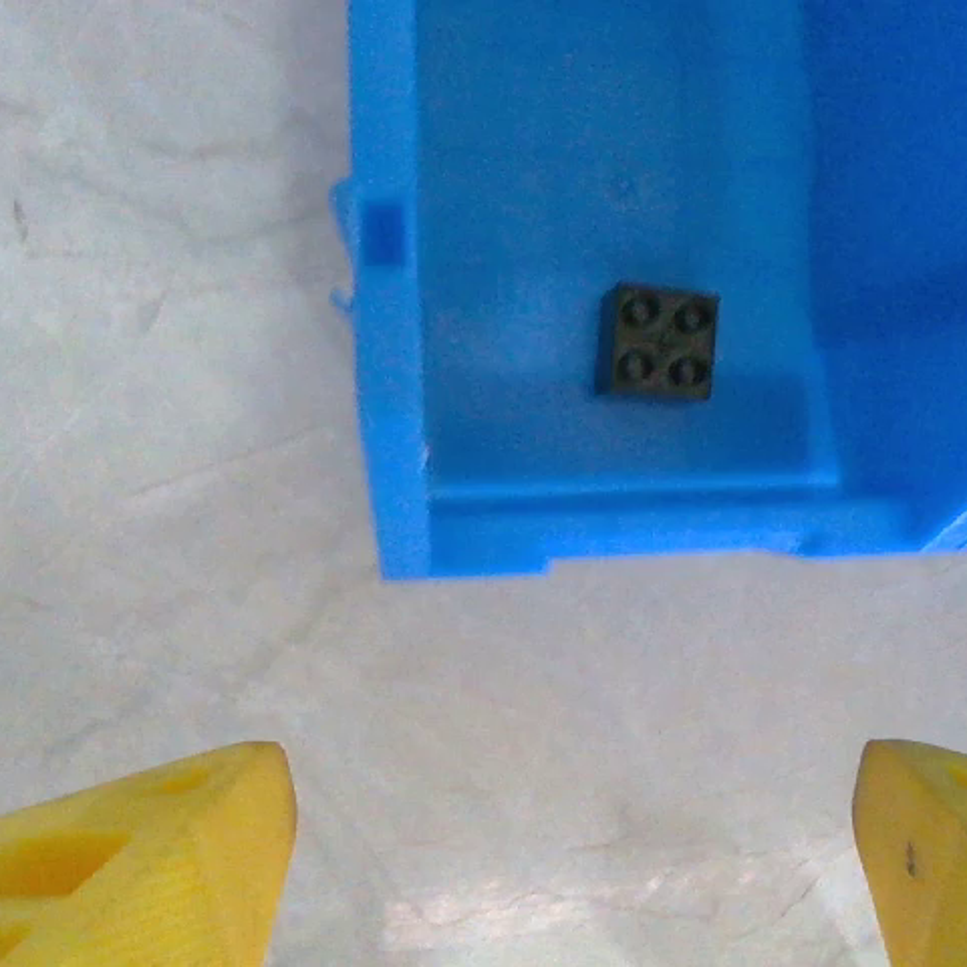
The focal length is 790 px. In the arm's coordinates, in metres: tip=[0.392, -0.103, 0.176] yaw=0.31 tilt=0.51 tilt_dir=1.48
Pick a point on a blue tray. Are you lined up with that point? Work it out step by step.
Blue tray: at (599, 528)
Going straight down, the gripper lands at: (463, 606)
Error right in the picture ~ 0.029 m
Error up in the picture ~ 0.025 m
Picture right, in the arm's axes = (cos(yaw), sin(yaw)) = (cos(0.31), sin(0.31)) = (0.952, 0.305)
Picture up, in the arm's axes = (-sin(yaw), cos(yaw)) = (-0.305, 0.952)
Move = error right * picture right + error up * picture up = 0.029 * (0.952, 0.305) + 0.025 * (-0.305, 0.952) = (0.020, 0.033) m
Goal = tip + move = (0.392, -0.103) + (0.020, 0.033) = (0.412, -0.070) m
Distance to move = sqrt(0.020**2 + 0.033**2) = 0.039 m
Lined up (within 0.02 m)? 0.039 >= 0.02, so no
